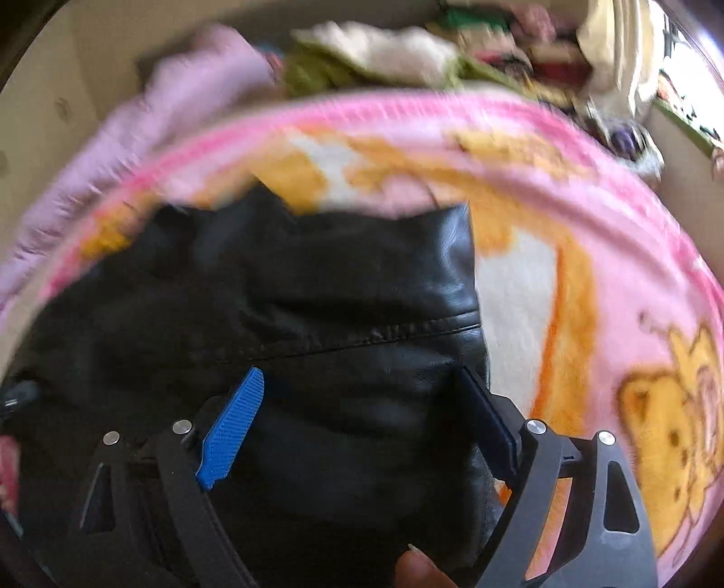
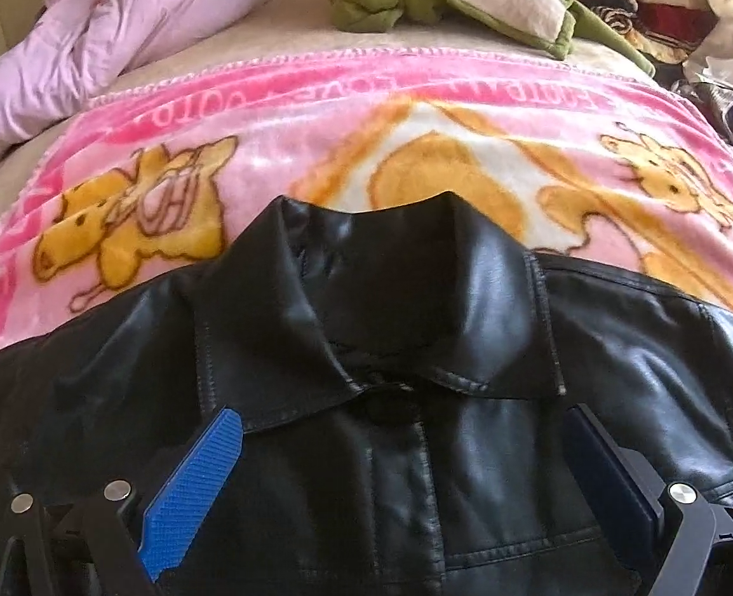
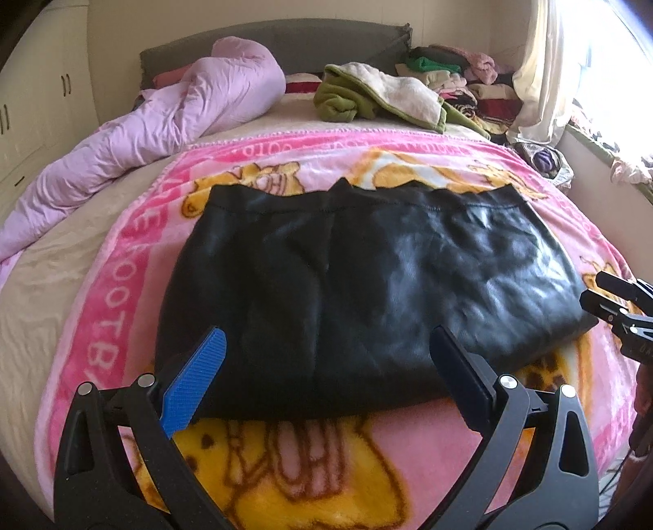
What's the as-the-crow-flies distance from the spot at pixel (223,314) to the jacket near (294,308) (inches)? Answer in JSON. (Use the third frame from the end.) {"result_in": 1.7}
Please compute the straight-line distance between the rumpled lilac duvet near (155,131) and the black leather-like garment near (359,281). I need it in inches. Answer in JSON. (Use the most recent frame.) {"result_in": 27.6}
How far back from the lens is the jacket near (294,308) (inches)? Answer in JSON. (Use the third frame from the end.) {"result_in": 5.2}
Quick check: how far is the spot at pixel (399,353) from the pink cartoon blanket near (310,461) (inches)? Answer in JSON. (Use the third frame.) {"result_in": 3.8}
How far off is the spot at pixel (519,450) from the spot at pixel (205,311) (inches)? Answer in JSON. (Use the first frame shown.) {"result_in": 6.3}
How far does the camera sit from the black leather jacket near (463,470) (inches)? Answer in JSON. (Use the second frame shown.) {"result_in": 6.7}
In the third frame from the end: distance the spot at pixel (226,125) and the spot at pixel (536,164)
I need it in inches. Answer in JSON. {"result_in": 27.4}
